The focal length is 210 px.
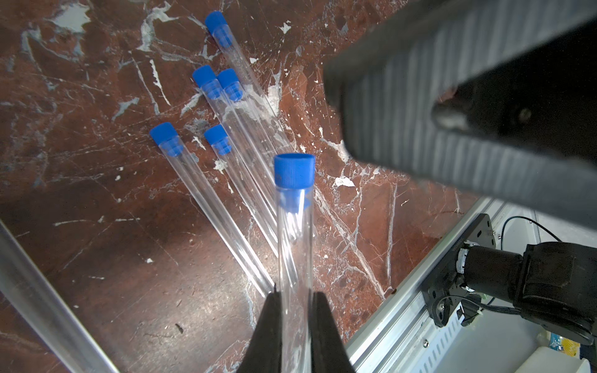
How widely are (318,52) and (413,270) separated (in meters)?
0.286

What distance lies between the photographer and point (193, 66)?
0.548 ft

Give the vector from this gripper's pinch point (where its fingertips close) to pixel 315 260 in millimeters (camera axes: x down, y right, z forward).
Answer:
(22, 19, 120)

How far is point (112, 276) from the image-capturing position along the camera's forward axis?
0.141m

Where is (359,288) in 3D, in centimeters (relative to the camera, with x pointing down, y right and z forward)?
(11.2, 7.2, 24.3)

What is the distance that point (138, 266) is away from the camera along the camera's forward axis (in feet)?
0.486

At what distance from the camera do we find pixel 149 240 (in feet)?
0.496

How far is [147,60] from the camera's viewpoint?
0.153m

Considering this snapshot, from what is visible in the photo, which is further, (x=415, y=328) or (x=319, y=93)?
(x=415, y=328)

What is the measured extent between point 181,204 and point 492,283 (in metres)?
0.390

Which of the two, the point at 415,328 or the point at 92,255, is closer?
the point at 92,255

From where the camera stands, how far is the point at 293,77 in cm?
20.8

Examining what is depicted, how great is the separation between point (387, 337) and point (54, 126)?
0.364 m

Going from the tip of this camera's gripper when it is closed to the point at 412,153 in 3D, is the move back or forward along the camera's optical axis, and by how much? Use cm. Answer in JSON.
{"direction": "back", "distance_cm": 5.4}

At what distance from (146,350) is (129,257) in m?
0.065

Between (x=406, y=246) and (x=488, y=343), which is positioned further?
(x=488, y=343)

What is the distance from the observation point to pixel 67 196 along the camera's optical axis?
13.2 cm

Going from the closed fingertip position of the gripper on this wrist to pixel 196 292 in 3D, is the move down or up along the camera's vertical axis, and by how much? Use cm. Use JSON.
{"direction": "down", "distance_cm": 2.9}

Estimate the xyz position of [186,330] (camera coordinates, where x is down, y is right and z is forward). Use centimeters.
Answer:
(10.4, -8.6, 16.1)

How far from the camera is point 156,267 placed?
0.502 ft

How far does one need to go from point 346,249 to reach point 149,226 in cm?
18.7

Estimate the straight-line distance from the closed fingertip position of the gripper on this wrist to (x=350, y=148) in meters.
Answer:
0.078

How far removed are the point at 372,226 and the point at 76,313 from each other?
26.2 cm

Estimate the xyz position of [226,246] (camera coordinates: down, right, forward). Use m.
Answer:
(0.048, -0.059, 0.175)

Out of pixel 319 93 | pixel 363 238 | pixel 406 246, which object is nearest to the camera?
pixel 319 93

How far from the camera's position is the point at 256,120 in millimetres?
188

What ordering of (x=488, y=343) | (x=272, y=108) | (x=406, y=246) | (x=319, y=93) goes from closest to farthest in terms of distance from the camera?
(x=272, y=108), (x=319, y=93), (x=406, y=246), (x=488, y=343)
